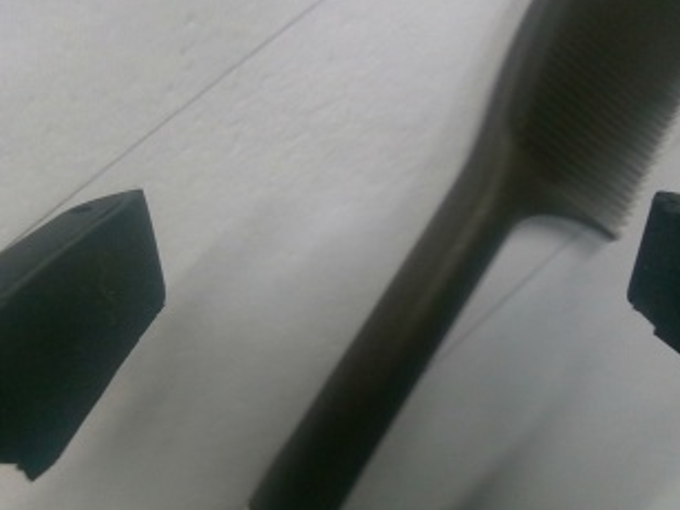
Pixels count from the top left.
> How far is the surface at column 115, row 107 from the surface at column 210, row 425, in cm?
8.5 cm.
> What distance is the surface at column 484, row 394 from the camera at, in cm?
12.8 cm.
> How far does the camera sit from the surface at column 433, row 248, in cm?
12.7 cm.
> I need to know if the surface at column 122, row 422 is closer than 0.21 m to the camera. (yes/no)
Yes.
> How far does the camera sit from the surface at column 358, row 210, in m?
0.126 m.
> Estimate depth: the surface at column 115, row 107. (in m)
0.124 m.
